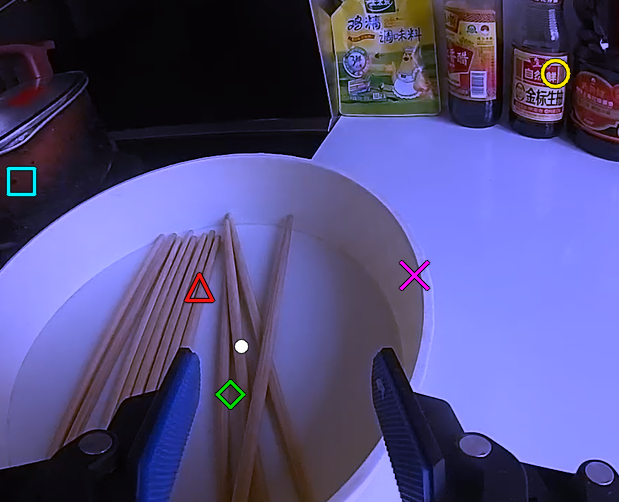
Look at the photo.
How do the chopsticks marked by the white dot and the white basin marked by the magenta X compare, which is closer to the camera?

The white basin is nearer the lens.

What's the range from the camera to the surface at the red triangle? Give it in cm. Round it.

Its depth is about 29 centimetres.

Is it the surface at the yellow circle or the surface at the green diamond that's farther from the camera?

Probably the surface at the yellow circle.

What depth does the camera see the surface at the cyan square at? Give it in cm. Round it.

That's 30 centimetres.

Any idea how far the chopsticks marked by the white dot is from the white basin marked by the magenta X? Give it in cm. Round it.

About 11 centimetres.

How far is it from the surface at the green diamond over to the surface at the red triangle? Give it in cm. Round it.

About 9 centimetres, straight-line.

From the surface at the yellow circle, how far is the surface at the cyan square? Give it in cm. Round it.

The distance is about 51 centimetres.

